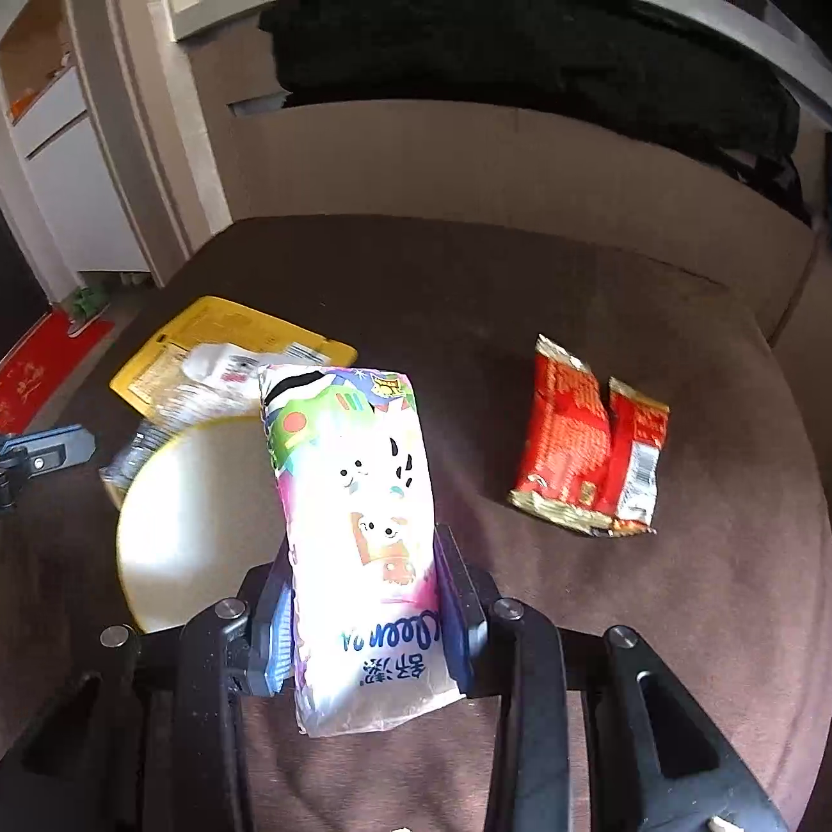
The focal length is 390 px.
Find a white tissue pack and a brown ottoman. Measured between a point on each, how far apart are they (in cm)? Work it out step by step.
White tissue pack: pixel (359, 512), depth ≈ 9.7 cm
Brown ottoman: pixel (500, 288), depth ≈ 23.7 cm
Difference across the image ≈ 14.5 cm
Depth difference = 23.7 - 9.7 = 14.0 cm
Straight-line distance = √(difference across the image² + depth difference²) = √(14.5² + 14.0²) = 20.2 cm
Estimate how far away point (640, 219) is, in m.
0.346
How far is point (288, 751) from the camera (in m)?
0.103
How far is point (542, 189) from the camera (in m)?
0.389
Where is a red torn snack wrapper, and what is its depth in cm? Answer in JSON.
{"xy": [589, 448], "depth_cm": 14.6}
